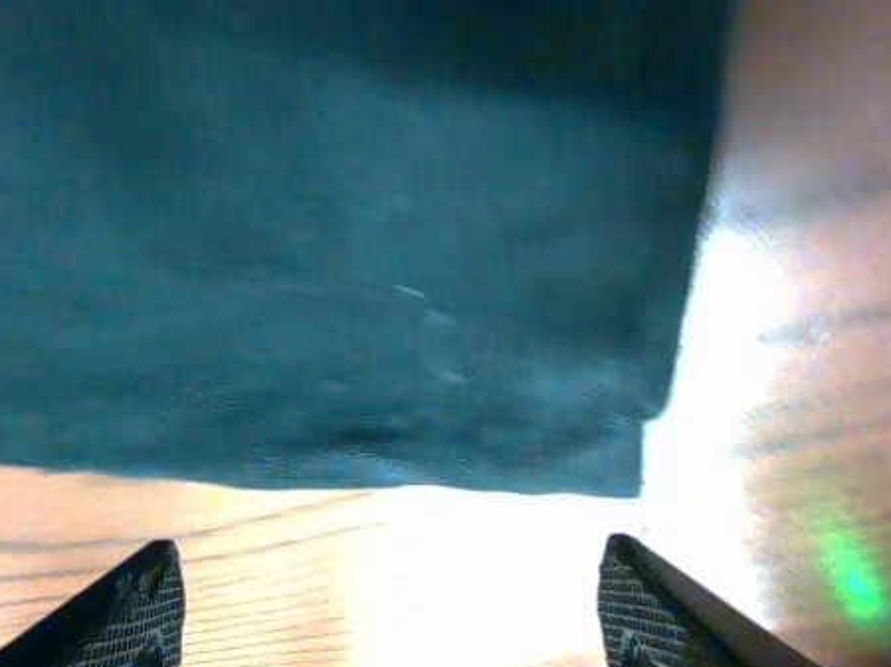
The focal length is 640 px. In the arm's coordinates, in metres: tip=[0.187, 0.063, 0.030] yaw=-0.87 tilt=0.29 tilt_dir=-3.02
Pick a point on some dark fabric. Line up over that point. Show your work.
Dark fabric: at (258, 244)
Where the gripper would land: (419, 406)
Offset right in the picture ≈ -0.030 m
Offset up in the picture ≈ 0.032 m
Picture right, in the arm's axes = (cos(yaw), sin(yaw)) = (cos(-0.87), sin(-0.87)) = (0.645, -0.764)
Picture up, in the arm's axes = (-sin(yaw), cos(yaw)) = (0.764, 0.645)
Move = offset right × picture right + offset up × picture up = -0.030 × (0.645, -0.764) + 0.032 × (0.764, 0.645) = (0.005, 0.044) m
Target = tip + move = (0.187, 0.063) + (0.005, 0.044) = (0.192, 0.107) m
Distance to move = √(0.005² + 0.044²) = 0.044 m
Already lined up (within 0.02 m)? 0.044 ≥ 0.02, so no
